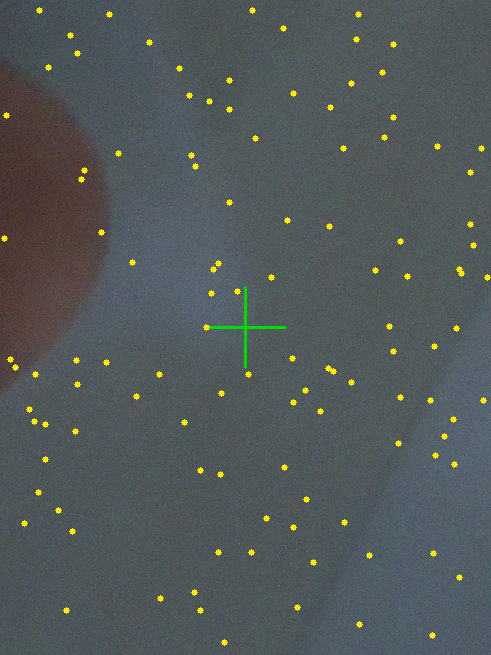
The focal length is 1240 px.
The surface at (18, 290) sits 10.6 cm from the camera.
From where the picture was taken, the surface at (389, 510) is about 51.4 cm away.
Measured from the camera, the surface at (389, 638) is 48.9 cm away.
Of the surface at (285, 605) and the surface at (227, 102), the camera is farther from the surface at (285, 605).
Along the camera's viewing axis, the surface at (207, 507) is 48.1 cm out.
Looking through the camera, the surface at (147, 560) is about 46.7 cm away.
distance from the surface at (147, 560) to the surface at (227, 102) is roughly 17.2 cm
